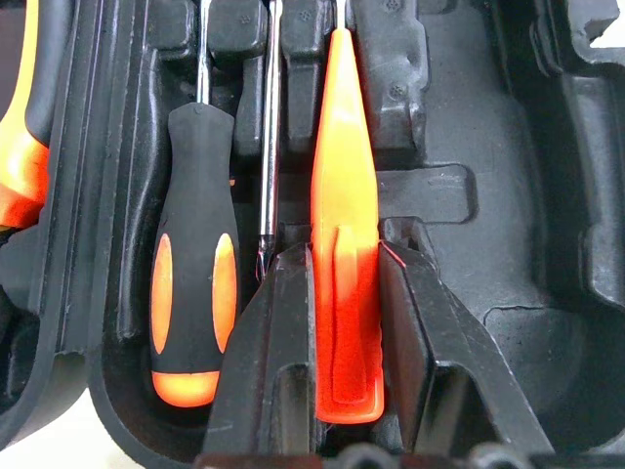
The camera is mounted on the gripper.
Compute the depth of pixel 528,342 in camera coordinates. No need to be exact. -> 10 cm
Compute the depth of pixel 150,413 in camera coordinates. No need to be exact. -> 9 cm
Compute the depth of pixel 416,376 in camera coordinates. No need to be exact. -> 6 cm
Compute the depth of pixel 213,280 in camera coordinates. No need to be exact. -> 9 cm
